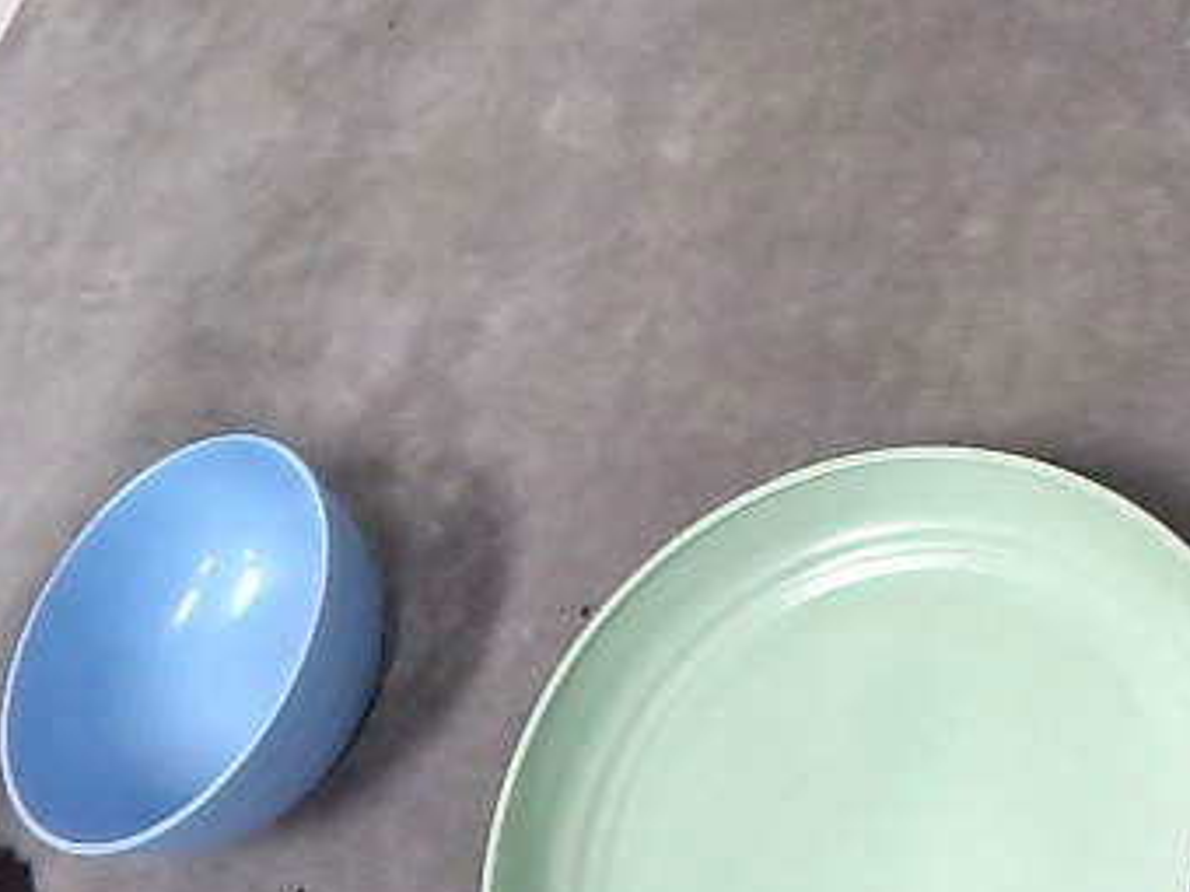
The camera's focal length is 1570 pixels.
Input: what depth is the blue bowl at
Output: About 52.9 cm.
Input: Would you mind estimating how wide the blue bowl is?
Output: About 12.9 cm.
